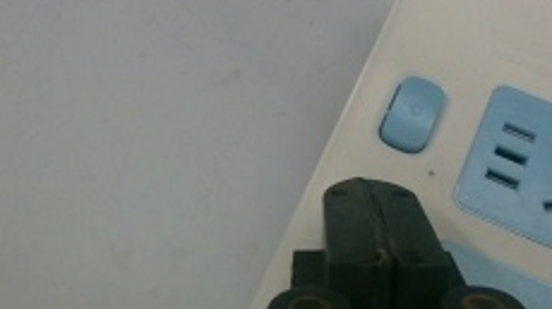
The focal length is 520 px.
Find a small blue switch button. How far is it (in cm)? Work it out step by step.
Location: (414, 113)
Endpoints: (389, 104), (434, 125)
Span in the image = √((434 - 389)² + (125 - 104)²) = 50 px
Real span ≈ 1.2 cm
Distance from the camera = focal length · real span / span in the image = 520 · 1.2 / 50 = 12.5 cm
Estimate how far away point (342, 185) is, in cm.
10.9
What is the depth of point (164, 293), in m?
0.141
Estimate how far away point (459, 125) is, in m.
0.123
